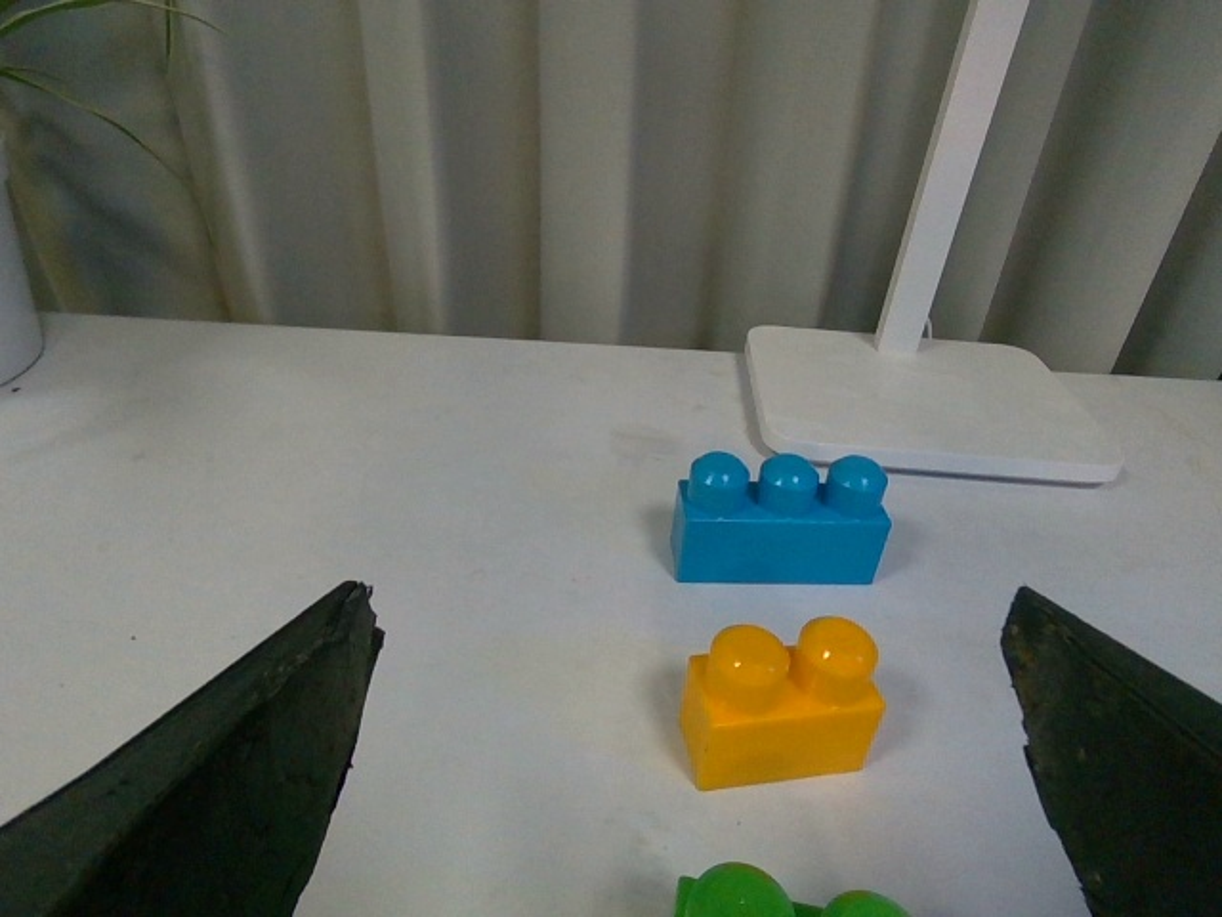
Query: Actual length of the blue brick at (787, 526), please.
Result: Approx. 10.0 centimeters.
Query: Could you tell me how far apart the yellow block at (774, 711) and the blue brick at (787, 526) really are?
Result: Approx. 11.0 centimeters.
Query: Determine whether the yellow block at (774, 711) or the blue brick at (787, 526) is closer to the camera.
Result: The yellow block.
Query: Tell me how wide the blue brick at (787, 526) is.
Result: Approx. 6.2 centimeters.
